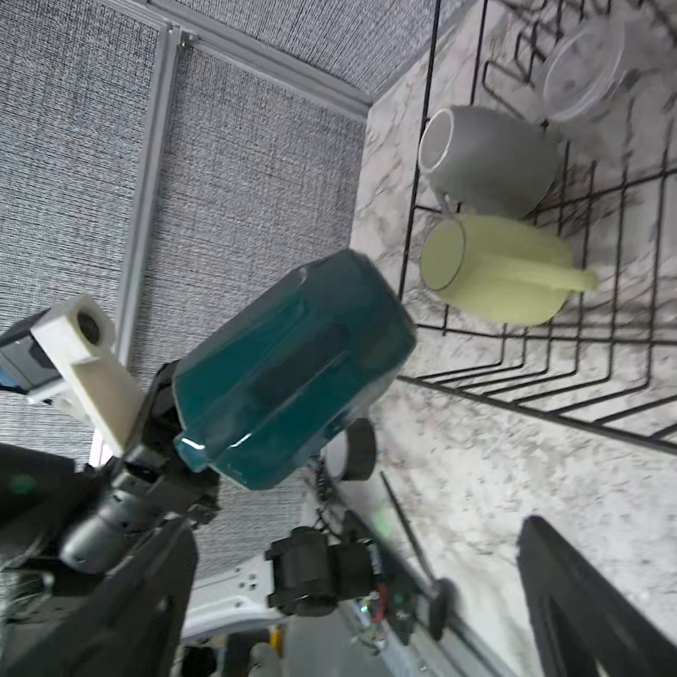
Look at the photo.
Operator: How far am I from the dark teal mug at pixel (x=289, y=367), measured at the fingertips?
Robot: 8.0 centimeters
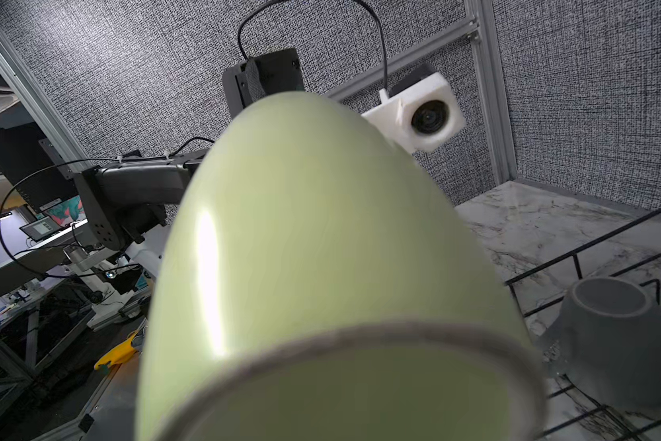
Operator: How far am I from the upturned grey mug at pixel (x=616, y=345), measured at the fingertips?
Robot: 33.2 centimeters
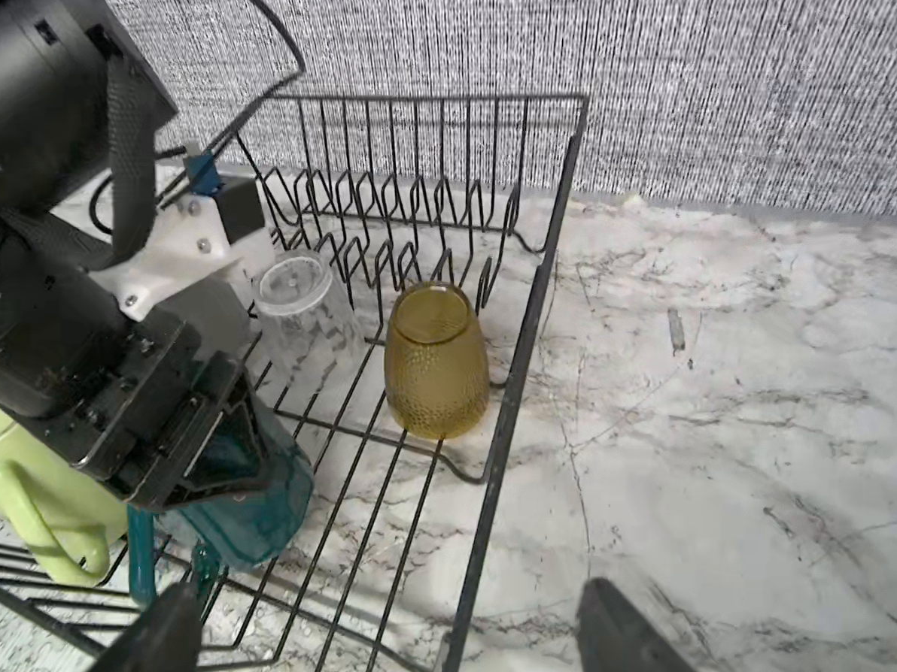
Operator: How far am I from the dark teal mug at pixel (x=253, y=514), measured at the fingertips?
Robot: 17.8 centimeters
